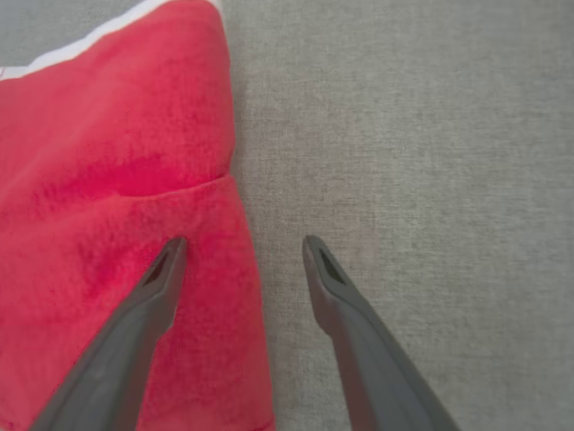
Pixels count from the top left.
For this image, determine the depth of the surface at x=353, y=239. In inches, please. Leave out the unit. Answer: 5.0
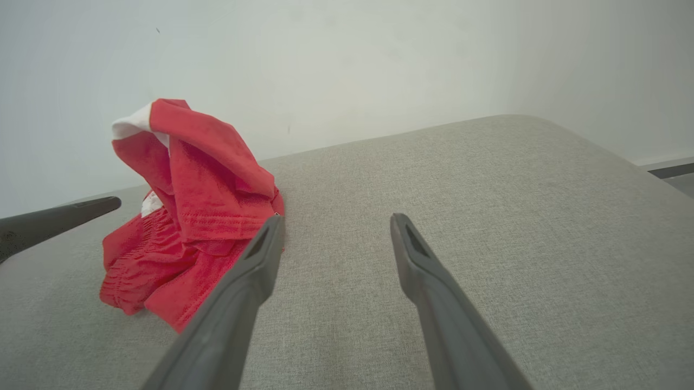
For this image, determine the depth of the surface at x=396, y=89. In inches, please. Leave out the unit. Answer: 22.1
